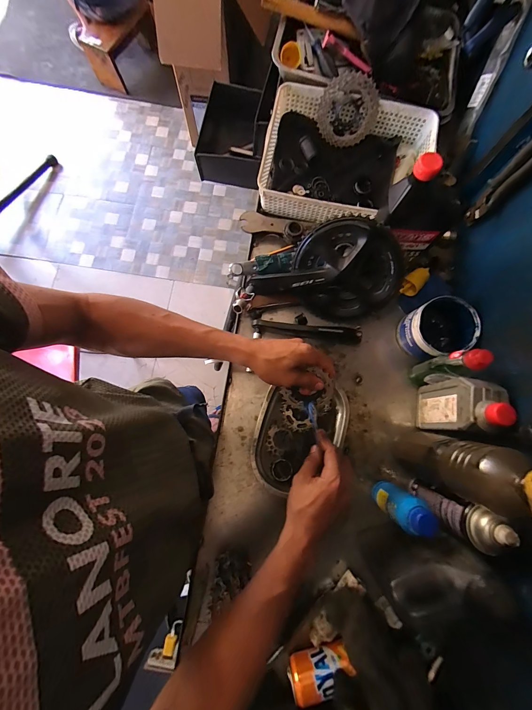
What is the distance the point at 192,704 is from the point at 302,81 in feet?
3.15

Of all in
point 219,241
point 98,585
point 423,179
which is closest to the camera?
point 98,585

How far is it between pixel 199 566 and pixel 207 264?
4.436 feet

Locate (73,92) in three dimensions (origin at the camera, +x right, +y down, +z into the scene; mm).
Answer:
(-1147, -1561, 1752)

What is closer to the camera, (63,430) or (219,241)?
(63,430)

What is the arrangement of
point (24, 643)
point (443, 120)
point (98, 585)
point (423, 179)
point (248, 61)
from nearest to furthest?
point (24, 643) → point (98, 585) → point (423, 179) → point (443, 120) → point (248, 61)

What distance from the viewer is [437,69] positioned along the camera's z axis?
65.8 centimetres

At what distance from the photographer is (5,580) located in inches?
6.40

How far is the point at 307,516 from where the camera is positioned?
1.246 feet

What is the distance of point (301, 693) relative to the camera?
432mm

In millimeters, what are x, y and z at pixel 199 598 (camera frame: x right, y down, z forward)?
(-109, 401, 486)

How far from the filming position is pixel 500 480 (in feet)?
1.07

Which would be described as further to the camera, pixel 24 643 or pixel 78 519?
pixel 78 519

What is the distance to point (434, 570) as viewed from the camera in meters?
0.38

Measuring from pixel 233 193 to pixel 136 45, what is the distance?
997mm

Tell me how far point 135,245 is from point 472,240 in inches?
59.05

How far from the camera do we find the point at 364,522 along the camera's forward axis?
0.52 meters

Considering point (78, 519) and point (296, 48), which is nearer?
point (78, 519)

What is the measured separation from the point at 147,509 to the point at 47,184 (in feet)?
6.61

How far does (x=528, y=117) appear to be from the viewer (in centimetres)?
44.8

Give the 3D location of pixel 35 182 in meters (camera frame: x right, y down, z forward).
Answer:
(-1.251, -0.937, 1.602)

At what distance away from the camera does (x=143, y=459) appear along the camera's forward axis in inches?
13.31

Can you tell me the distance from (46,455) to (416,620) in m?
0.42
